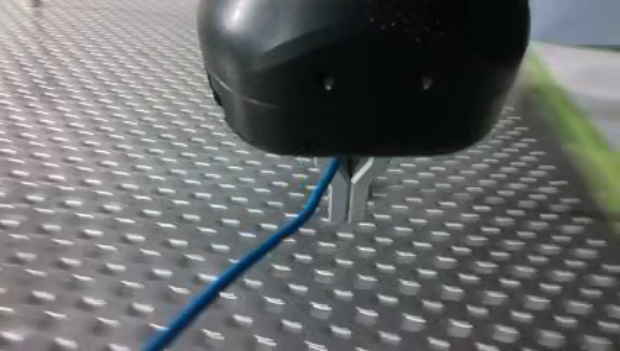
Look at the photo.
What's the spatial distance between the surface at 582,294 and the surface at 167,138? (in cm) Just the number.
25.2
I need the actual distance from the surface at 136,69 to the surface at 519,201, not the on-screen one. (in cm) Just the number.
31.8
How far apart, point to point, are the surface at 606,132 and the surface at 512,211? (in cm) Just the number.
18.2
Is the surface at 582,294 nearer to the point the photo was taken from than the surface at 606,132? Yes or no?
yes
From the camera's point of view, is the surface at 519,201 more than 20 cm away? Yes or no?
yes
